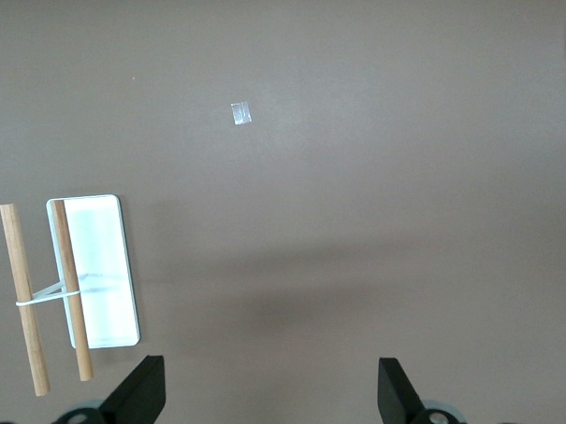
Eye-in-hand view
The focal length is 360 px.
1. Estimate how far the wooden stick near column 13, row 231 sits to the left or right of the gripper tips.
The lateral move that lines the hand up with the wooden stick near column 13, row 231 is 12.4 inches to the left.
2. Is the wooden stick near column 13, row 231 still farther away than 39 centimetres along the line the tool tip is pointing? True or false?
False
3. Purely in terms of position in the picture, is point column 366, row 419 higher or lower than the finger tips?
In the picture, point column 366, row 419 appears lower than the finger tips.
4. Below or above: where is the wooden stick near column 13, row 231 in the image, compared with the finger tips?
In the image, the wooden stick near column 13, row 231 is above the finger tips.
